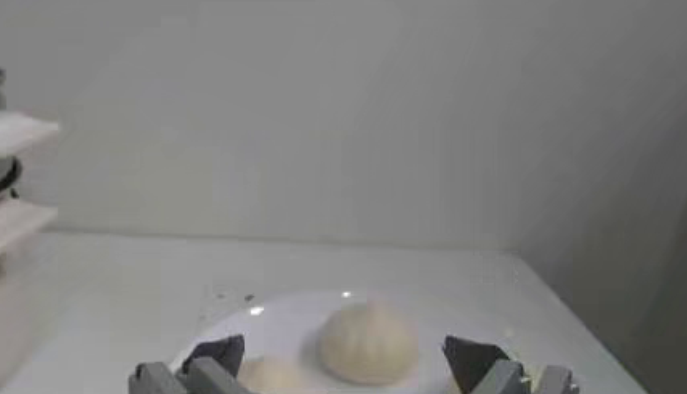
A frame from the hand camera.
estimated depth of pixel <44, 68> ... 60.1cm
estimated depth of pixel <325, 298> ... 49.7cm
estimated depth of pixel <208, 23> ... 60.4cm
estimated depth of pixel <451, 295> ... 58.6cm
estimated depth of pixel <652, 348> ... 80.8cm
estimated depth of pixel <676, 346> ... 81.1cm
